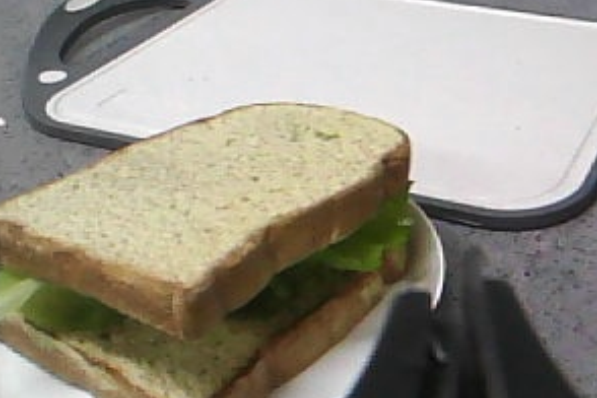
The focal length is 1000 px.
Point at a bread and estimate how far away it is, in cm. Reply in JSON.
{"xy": [183, 220], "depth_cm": 34.0}
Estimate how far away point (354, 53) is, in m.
0.615
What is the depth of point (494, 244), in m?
0.444
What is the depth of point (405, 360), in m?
0.094
